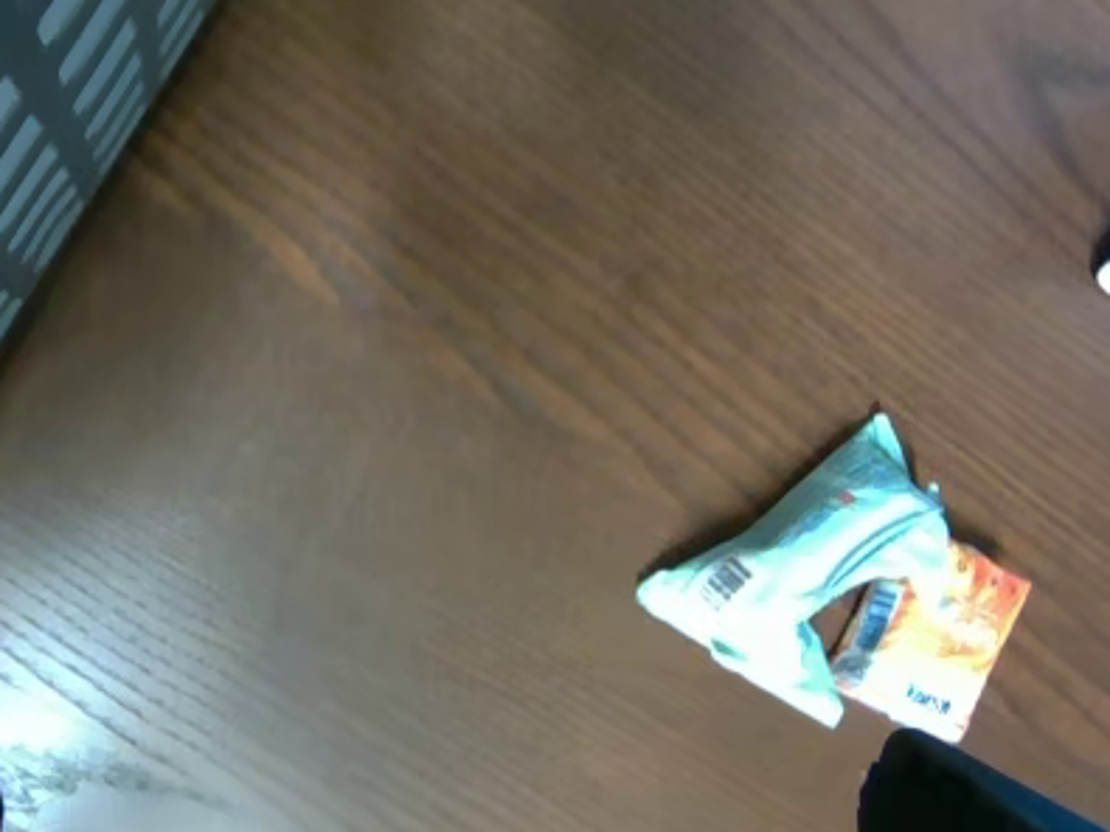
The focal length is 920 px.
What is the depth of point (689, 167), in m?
0.371
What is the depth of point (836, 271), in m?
0.382
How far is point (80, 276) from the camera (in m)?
0.333
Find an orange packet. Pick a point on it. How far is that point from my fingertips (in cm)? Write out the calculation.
Where the fingertips would meet: pixel (415, 780), depth: about 9.5 cm
Orange packet: pixel (928, 628), depth: about 36.2 cm
Forward = object depth - fingertip depth = 36.2 - 9.5 = 26.7 cm
Right of the fingertips: about 20.2 cm
Down from the fingertips: about 3.4 cm
Distance = sqrt(forward^2 + right^2 + down^2) = sqrt(26.7^2 + 20.2^2 + 3.4^2) = 33.7 cm
